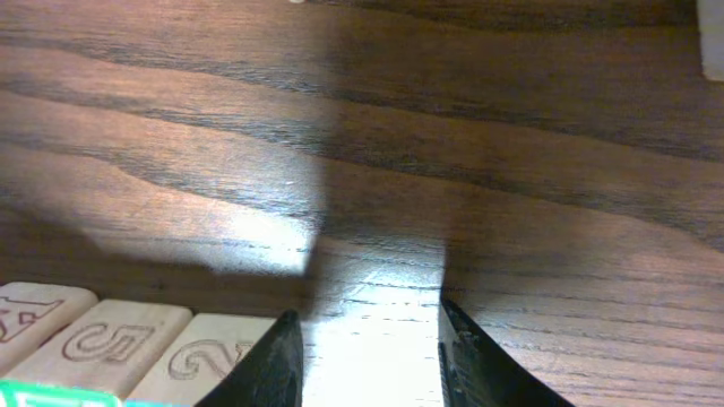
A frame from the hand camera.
What three-part shift, in the hand's frame, reaches the block at (41, 306)? Answer in centimeters.
8.8 to the left / 0.3 up / 0.7 forward
